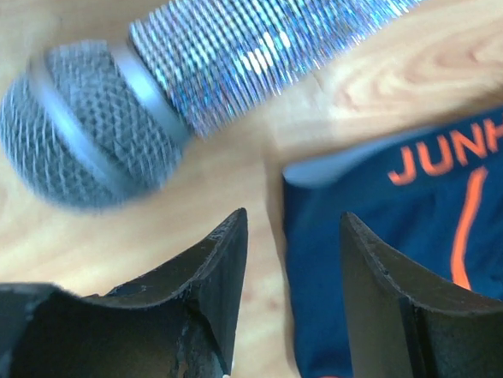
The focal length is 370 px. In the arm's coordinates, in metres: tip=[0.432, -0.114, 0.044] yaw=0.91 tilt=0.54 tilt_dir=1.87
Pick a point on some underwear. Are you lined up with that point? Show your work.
Underwear: at (500, 194)
Spot straight below the gripper: (270, 182)
Offset right in the picture ≈ 0.145 m
Offset up in the picture ≈ -0.027 m
Picture right, in the arm's axes = (cos(yaw), sin(yaw)) = (cos(0.91), sin(0.91)) = (0.614, 0.790)
Picture up, in the arm's axes = (-sin(yaw), cos(yaw)) = (-0.790, 0.614)
Move = offset right × picture right + offset up × picture up = 0.145 × (0.614, 0.790) + (-0.027) × (-0.790, 0.614) = (0.110, 0.098) m
Goal = tip + move = (0.432, -0.114) + (0.110, 0.098) = (0.542, -0.016) m
Length of the move = √(0.110² + 0.098²) = 0.147 m
Lined up (within 0.02 m)? 0.147 ≥ 0.02, so no
